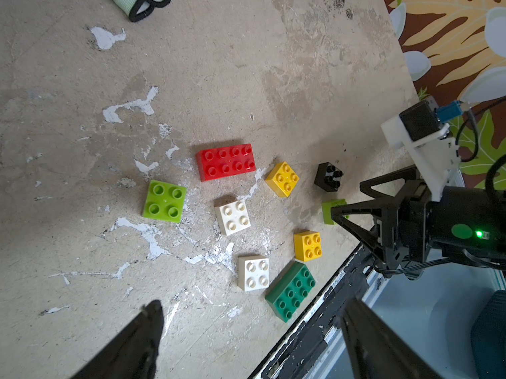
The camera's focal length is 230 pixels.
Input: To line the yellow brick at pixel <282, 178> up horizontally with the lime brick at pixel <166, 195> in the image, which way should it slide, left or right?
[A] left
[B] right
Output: [A]
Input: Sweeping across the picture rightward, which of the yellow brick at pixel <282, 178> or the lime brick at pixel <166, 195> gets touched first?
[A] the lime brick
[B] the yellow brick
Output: [A]
